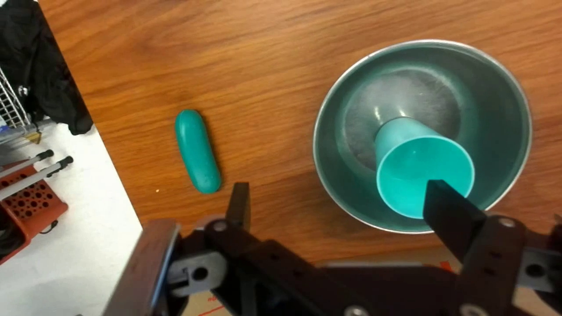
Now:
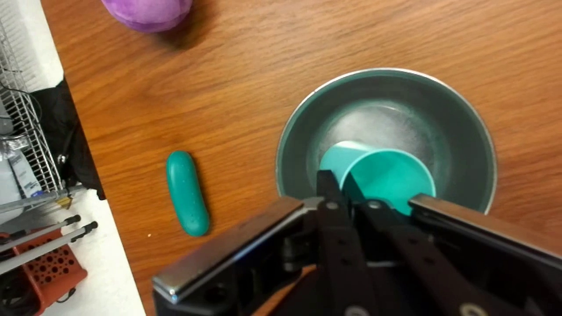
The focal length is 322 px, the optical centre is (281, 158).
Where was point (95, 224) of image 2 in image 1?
[70, 158]
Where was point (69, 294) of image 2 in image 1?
[52, 225]
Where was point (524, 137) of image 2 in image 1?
[533, 106]
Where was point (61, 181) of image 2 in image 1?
[27, 115]
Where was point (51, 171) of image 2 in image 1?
[14, 105]
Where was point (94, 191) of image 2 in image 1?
[65, 125]
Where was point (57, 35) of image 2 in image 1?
out of view
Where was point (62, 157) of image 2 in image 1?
[23, 89]
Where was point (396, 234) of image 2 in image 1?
on the gripper
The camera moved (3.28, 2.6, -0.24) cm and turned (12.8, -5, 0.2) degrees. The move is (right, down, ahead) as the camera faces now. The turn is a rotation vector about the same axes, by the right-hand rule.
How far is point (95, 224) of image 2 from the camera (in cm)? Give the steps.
In image 1: (70, 158)
Lens distortion: small
Corrected for the turn = (70, 158) rotated by (-12.8, 5, -0.2) degrees = (104, 230)
Parallax in x = 104 - 95 = 9 px, too small to triangulate
Estimated depth ≈ 121.1 cm
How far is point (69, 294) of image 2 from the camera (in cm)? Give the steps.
In image 1: (52, 225)
Lens distortion: small
Corrected for the turn = (52, 225) rotated by (-12.8, 5, -0.2) degrees = (78, 299)
Parallax in x = 78 - 69 = 9 px, too small to triangulate
Estimated depth ≈ 129.3 cm
